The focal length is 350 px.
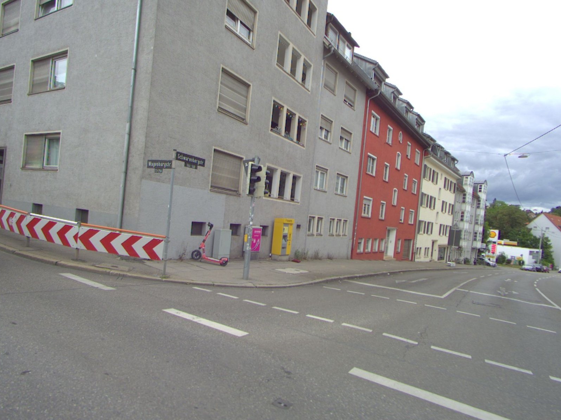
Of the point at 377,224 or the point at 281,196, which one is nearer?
the point at 281,196

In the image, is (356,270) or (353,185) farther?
(353,185)

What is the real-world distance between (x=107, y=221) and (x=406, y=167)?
94.9 ft

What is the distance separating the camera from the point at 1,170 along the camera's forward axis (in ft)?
46.5

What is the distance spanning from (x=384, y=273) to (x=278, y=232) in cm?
687

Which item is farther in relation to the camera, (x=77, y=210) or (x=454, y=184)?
(x=454, y=184)

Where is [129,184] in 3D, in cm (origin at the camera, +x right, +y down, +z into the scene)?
(-426, -70, 953)

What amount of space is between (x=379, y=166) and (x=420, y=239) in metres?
16.3

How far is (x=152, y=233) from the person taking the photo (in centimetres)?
973

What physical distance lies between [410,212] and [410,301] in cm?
2824

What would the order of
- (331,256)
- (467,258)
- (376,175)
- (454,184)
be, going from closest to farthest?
(331,256) < (376,175) < (454,184) < (467,258)

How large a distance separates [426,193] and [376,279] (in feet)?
90.0

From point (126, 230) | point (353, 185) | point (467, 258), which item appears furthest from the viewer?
point (467, 258)

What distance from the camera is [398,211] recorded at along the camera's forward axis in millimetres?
32109

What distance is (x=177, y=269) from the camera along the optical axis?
9.14 meters

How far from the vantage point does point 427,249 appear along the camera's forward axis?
139ft

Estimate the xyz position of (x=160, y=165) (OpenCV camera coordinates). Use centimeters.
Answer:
(-295, -106, 834)

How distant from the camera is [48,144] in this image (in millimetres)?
12090

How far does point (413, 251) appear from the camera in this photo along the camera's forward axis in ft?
124

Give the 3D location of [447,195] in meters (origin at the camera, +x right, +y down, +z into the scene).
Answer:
(22.31, -1.90, 47.84)

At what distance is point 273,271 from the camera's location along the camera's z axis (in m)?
11.9

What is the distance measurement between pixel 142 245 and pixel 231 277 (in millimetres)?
2613

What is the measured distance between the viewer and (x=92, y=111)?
1052cm
